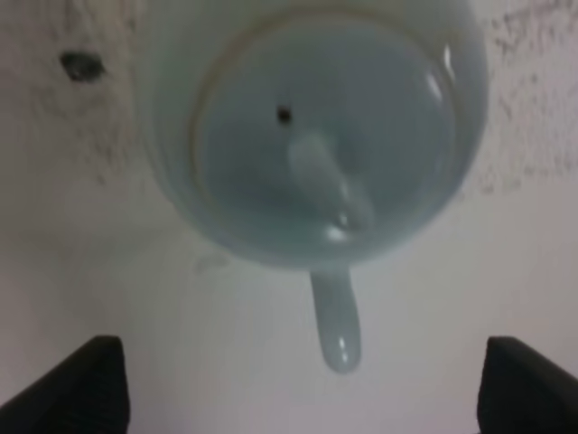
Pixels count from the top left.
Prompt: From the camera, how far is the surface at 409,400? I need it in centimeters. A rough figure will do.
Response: About 26 cm.

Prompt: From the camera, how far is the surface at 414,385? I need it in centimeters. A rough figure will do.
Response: 25 cm or so.

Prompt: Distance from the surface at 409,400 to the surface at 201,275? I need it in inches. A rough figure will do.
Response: Close to 5 in.

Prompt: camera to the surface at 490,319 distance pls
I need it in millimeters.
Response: It's about 231 mm away.

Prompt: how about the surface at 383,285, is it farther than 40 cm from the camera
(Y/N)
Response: N

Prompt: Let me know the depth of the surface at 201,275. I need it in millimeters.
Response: The depth is 205 mm.

